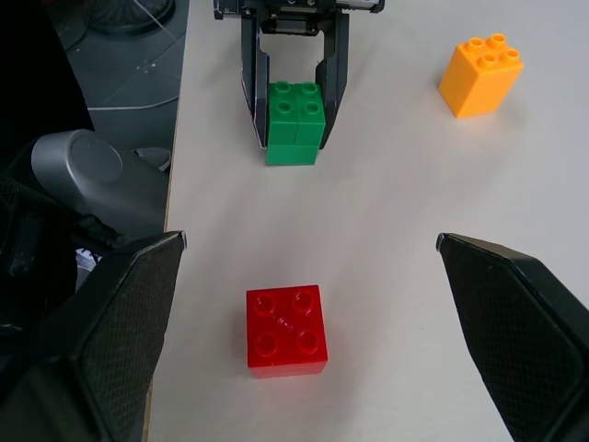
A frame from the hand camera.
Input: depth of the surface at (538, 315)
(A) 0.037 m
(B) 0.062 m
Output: B
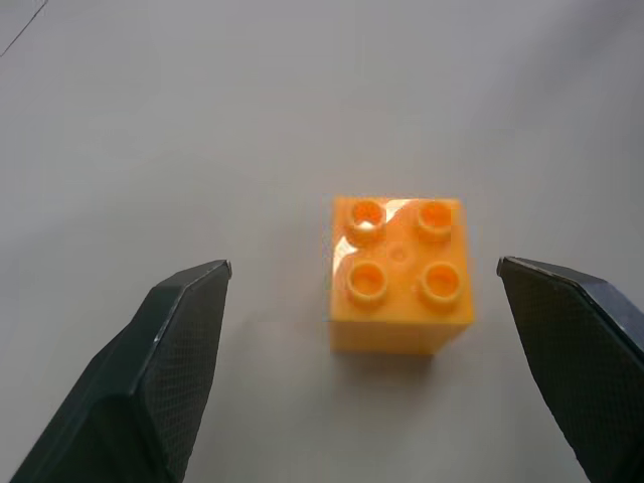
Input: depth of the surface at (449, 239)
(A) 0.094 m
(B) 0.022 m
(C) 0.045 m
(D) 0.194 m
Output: A
